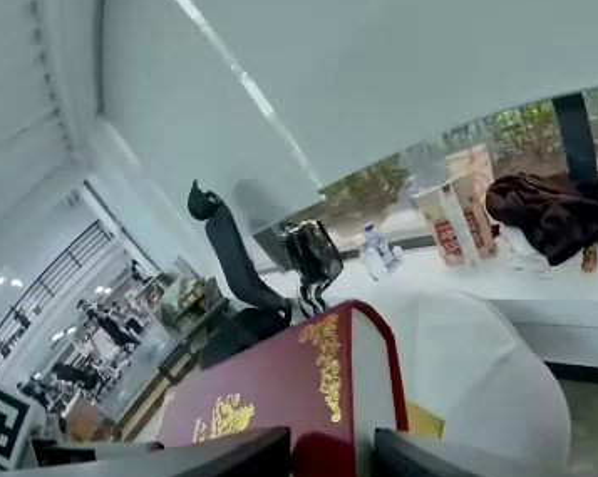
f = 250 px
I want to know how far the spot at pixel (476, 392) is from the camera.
0.398 metres
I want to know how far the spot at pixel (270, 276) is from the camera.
2.036 metres
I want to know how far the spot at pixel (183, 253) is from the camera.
2.578 metres
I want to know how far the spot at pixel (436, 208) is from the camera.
0.709 metres
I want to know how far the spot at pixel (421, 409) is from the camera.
0.554 metres
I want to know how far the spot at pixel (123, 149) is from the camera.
2.286 metres
